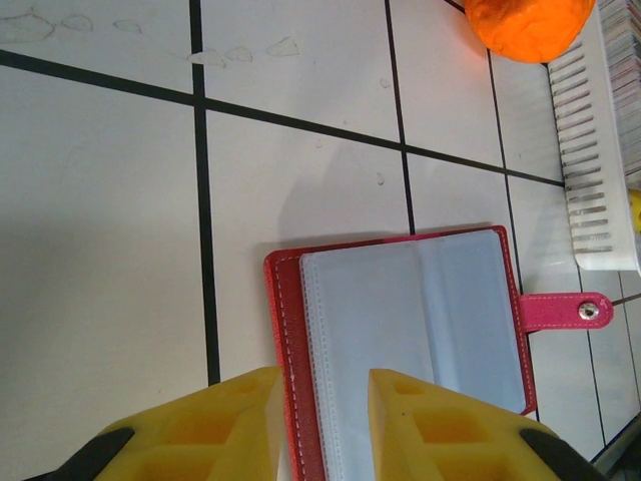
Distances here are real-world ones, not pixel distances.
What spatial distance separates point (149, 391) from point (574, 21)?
0.841 feet

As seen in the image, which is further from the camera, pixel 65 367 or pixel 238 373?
pixel 238 373

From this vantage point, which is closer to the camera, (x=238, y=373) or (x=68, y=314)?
(x=68, y=314)

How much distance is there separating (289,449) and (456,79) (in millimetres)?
209

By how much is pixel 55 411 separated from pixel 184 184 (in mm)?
67

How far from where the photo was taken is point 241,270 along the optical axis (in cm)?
12.7

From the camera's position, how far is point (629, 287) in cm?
37.8

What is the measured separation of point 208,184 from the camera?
12.4cm

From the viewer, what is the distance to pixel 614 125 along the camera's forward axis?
27.4 cm

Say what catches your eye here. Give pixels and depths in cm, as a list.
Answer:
- card holder [401,330]: 15.8 cm

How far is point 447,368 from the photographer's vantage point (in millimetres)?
174

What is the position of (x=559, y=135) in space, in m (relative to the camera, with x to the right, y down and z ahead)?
(0.190, -0.084, 0.309)

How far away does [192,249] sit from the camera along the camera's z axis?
4.63 inches

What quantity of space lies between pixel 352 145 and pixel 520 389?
0.523 feet

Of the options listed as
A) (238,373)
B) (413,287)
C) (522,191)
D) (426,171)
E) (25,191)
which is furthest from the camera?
(522,191)

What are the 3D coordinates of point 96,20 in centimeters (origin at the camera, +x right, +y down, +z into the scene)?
(-6.2, -6.2, 10.9)

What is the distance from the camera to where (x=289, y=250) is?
0.14m

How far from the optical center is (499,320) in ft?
0.68
